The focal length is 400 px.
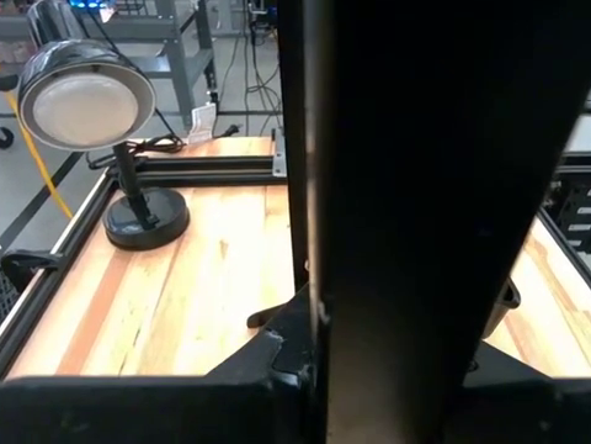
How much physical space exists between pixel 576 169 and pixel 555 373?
0.416 meters

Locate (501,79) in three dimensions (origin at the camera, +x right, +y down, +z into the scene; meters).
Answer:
(0.019, -0.013, 0.036)

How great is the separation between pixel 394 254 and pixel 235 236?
61.6 centimetres

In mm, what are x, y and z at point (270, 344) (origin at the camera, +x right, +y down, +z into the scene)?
(-4, 20, 66)

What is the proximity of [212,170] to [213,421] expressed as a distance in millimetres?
806

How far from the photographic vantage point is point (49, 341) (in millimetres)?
511

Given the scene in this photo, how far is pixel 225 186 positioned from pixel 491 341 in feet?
1.711

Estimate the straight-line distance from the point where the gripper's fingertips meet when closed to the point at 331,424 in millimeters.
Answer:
47

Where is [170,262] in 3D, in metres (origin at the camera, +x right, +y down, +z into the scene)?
(-0.188, 0.060, 0.612)

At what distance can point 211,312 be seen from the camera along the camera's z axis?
1.771ft

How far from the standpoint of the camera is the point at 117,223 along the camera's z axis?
647mm

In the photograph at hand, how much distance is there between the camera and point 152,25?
2294 mm

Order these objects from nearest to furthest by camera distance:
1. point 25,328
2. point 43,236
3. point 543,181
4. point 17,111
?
point 543,181 → point 17,111 → point 25,328 → point 43,236

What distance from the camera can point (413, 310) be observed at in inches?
1.98

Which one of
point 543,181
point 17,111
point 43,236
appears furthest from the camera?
point 43,236

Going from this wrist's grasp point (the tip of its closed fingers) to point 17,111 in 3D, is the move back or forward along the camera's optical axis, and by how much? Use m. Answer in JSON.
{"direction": "forward", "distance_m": 0.308}

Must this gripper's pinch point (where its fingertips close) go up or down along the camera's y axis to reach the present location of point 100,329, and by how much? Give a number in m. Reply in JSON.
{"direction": "down", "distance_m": 0.118}

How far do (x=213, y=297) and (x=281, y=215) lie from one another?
0.198 metres

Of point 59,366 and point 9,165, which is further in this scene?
point 9,165

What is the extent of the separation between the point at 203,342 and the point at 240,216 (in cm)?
24.5

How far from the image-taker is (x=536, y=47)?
34 mm

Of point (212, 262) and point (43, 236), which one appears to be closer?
point (212, 262)

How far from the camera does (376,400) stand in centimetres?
6.0

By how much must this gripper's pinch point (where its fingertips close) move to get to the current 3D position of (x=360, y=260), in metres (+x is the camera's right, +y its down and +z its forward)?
(-0.009, -0.015, -0.061)

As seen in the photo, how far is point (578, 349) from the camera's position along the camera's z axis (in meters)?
0.440

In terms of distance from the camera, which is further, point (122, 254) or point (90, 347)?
point (122, 254)

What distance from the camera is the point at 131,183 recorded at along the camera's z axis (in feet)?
2.047
